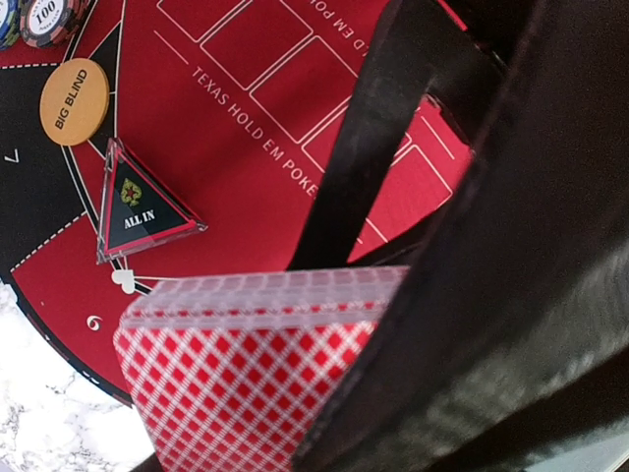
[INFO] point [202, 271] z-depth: 0.172 m
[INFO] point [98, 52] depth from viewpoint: 0.131 m
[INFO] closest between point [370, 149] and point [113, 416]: point [370, 149]
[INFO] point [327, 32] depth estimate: 0.142 m
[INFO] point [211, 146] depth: 0.153 m
